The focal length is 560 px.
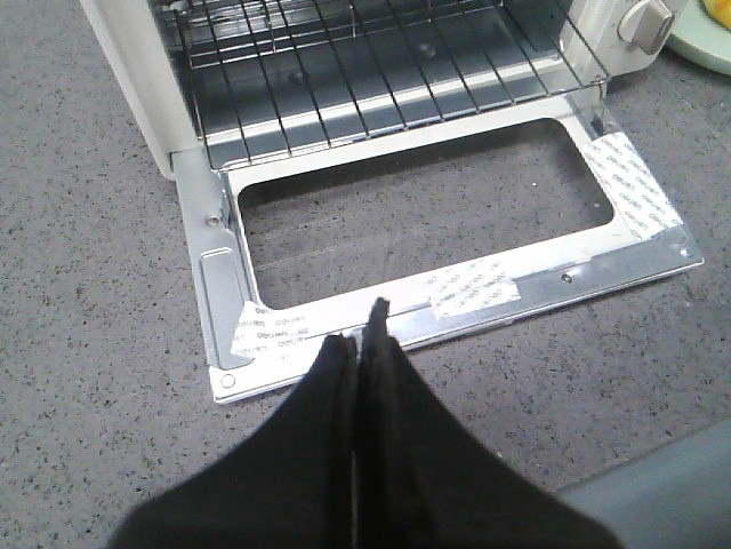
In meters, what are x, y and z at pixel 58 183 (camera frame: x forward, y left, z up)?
(0.393, 0.214, 0.046)

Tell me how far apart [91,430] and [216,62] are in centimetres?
25.0

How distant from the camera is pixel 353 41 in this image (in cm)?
41.2

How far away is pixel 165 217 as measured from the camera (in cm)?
37.9

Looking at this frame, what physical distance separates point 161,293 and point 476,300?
0.633 ft

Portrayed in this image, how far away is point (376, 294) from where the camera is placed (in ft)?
1.025

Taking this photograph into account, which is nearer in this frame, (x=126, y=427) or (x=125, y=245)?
(x=126, y=427)

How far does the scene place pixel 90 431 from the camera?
30.6cm

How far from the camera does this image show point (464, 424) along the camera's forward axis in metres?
0.310

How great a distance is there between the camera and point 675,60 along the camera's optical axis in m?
0.465

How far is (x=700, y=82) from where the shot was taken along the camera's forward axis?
451mm

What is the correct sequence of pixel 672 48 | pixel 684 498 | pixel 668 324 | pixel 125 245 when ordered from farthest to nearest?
pixel 672 48 → pixel 125 245 → pixel 668 324 → pixel 684 498

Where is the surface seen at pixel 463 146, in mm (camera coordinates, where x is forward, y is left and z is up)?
(413, -71, 75)

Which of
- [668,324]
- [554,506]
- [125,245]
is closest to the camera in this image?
[554,506]

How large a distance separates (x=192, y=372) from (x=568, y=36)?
1.076ft

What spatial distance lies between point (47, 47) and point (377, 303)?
452mm

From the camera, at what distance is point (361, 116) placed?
1.217 ft

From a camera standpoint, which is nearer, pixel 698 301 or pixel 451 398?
pixel 451 398

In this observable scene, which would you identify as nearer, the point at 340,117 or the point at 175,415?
the point at 175,415

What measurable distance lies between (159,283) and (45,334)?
7.0cm

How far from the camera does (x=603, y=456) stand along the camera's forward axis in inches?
11.92

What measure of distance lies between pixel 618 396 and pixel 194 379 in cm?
24.1

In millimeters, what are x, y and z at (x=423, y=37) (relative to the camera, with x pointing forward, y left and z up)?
(413, -42, 155)
